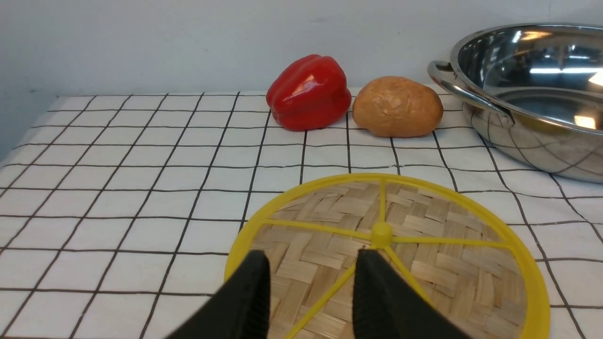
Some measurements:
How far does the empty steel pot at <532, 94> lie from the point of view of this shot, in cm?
49.5
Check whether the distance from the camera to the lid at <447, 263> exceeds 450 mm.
No
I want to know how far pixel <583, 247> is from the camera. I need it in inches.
12.7
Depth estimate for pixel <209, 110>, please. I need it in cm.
51.4
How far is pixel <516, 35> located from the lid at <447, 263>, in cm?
32.3
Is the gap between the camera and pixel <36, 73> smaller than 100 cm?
Yes
